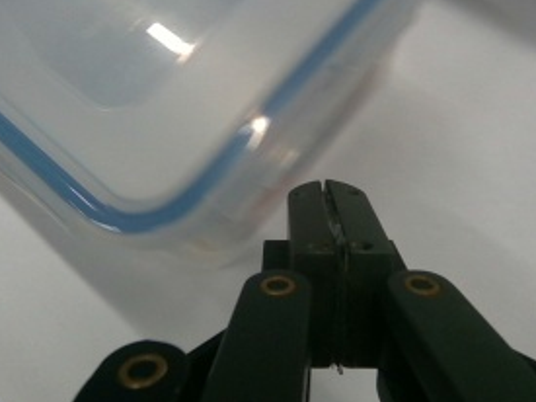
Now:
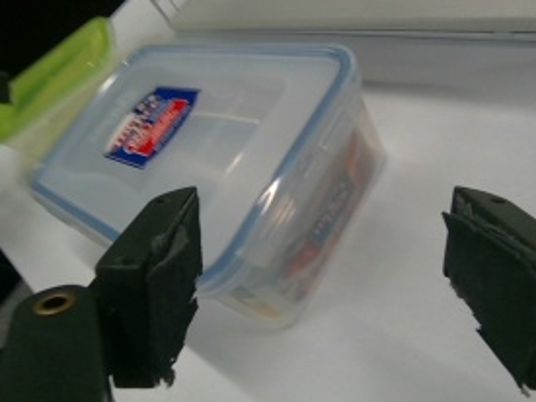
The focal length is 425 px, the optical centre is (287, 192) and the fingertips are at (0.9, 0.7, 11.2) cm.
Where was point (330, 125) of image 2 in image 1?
[369, 40]
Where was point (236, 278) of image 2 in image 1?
[200, 233]
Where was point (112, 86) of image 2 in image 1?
out of view
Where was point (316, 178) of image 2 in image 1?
[327, 110]
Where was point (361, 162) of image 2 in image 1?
[369, 81]
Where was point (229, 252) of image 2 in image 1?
[191, 194]
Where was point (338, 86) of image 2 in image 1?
out of view
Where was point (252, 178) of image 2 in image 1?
[232, 82]
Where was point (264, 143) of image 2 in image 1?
[260, 23]
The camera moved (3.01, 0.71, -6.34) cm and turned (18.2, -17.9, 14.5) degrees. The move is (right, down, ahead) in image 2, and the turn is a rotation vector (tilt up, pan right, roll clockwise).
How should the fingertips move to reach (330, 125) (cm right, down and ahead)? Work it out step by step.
Same point in image 1: (369, 40)
Lens distortion: small
Corrected for the turn = (369, 40) rotated by (-18.2, 17.9, -14.5) degrees = (482, 140)
Shift in x = 482 - 330 = 152 px
Pixels from centre = 482 - 287 = 195 px
Depth = (focal length * move right - pixels from centre * move ahead) / shift = (425 * 3.01 - 195 * (-6.34)) / 152 = (1279.25 - (-1236.3)) / 152 = 2515.55 / 152 = 16.5 cm
Right of the camera = (x - centre x) * depth / focal length = (330 - 287) * 16.5 / 425 = 1.7 cm
Down from the camera = (y - centre y) * depth / focal length = (125 - 192) * 16.5 / 425 = -2.6 cm
From the fingertips = (right, down, depth) - fingertips = (1.7, -2.6, 16.5) - (0.9, 0.7, 11.2) = (0.8, -3.3, 5.3) cm
Between the fingers? no
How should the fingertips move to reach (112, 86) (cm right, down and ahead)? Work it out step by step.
Same point in image 1: out of view, so can't triangulate
Depth by eye: about 27.6 cm
Right of the camera = (x - centre x) * depth / focal length = (112 - 287) * 27.6 / 425 = -11.4 cm
Down from the camera = (y - centre y) * depth / focal length = (86 - 192) * 27.6 / 425 = -6.9 cm
From the fingertips = (right, down, depth) - fingertips = (-11.4, -6.9, 27.6) - (0.9, 0.7, 11.2) = (-12.3, -7.6, 16.4) cm
Between the fingers? no
